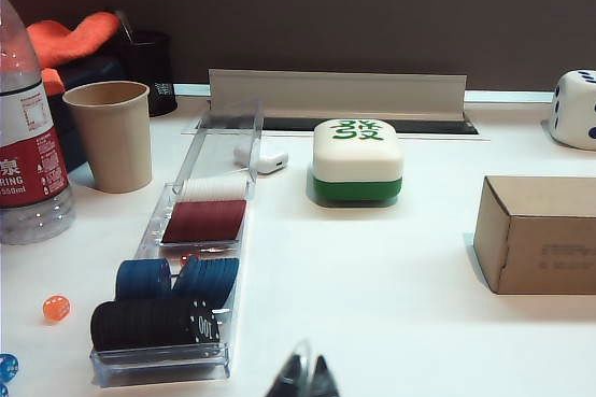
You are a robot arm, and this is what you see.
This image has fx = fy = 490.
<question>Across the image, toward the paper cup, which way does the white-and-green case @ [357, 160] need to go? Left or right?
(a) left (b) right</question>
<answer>(a)</answer>
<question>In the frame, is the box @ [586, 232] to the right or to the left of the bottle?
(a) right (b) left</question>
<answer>(a)</answer>
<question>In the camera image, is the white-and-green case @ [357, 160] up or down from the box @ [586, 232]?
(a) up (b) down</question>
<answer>(a)</answer>
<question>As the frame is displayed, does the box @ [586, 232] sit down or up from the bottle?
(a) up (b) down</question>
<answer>(b)</answer>
